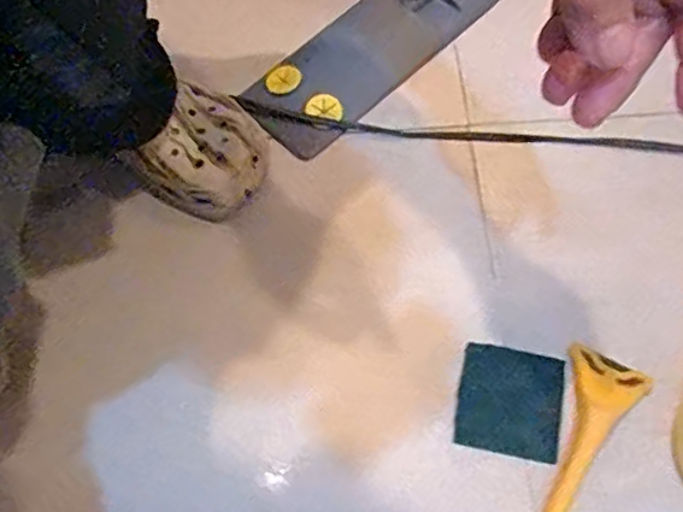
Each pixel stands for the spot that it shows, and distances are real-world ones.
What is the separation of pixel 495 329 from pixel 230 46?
0.36 metres

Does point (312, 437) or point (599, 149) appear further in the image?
point (599, 149)

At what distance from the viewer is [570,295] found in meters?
0.52

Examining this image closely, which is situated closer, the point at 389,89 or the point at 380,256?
the point at 380,256

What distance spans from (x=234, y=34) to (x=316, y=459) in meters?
0.39

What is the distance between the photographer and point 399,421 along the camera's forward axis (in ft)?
1.60

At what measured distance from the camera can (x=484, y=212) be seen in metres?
0.56

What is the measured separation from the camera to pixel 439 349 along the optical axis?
0.51m

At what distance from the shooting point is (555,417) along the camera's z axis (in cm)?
47.8

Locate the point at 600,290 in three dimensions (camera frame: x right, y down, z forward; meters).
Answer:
(0.206, 0.028, 0.525)

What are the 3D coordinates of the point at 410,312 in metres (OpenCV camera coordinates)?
(0.054, 0.044, 0.519)

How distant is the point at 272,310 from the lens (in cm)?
53.0

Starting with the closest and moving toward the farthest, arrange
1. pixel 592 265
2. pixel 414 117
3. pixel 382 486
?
pixel 382 486 → pixel 592 265 → pixel 414 117

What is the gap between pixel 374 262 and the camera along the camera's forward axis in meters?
0.54

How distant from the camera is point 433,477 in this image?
0.47 m

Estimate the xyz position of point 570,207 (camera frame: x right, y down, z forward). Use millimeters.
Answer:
(195, -41, 564)

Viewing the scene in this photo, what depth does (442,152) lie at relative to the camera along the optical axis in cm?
58.4

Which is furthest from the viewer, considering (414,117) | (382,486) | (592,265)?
(414,117)

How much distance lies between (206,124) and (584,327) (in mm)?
341

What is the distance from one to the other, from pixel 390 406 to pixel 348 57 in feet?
1.06

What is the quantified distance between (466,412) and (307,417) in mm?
117

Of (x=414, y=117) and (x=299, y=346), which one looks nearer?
(x=299, y=346)

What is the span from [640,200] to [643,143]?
0.184 feet
